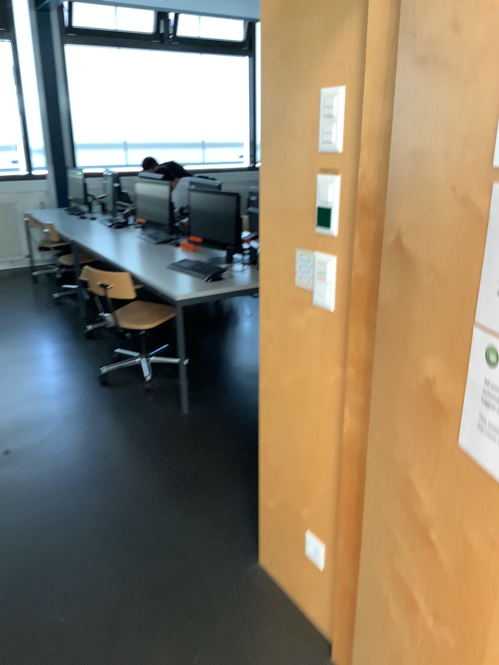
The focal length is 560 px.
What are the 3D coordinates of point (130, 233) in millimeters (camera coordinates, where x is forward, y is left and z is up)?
(4828, 1028, 793)

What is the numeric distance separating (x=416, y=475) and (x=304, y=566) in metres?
0.83

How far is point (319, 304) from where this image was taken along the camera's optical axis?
1465 millimetres

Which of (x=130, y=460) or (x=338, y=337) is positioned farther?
(x=130, y=460)

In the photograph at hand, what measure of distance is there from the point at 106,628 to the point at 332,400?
44.0 inches

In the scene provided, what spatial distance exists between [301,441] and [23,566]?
1.26m

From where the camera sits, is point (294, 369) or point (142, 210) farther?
point (142, 210)

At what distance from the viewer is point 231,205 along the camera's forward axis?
363cm

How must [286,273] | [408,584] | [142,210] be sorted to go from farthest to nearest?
[142,210] → [286,273] → [408,584]

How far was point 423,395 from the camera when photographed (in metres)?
1.03

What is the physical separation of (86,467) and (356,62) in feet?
7.42

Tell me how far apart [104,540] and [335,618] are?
1.08m

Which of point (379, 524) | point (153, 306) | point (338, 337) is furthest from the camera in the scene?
point (153, 306)

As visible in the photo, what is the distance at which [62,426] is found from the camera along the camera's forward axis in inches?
124

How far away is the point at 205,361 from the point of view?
414 cm

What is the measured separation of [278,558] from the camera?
189 centimetres

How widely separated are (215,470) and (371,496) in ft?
5.27

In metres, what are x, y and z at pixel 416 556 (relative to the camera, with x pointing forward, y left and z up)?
(1.06, -0.32, -0.44)

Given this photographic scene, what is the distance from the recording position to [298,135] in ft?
4.67

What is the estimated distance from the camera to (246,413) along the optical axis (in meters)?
3.33

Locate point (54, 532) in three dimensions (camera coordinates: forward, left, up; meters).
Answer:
(2.30, 0.80, -0.86)

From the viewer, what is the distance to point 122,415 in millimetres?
3277
